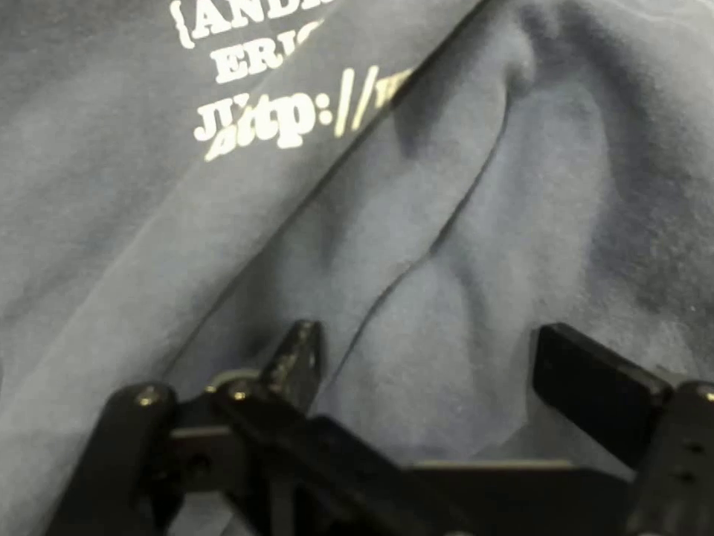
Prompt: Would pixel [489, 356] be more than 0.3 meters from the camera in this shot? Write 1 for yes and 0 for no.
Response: 0

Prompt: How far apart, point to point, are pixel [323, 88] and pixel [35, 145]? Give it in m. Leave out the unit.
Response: 0.089

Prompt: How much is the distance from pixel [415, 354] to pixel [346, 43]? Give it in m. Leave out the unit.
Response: 0.087

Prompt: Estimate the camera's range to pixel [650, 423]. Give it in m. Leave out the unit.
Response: 0.101

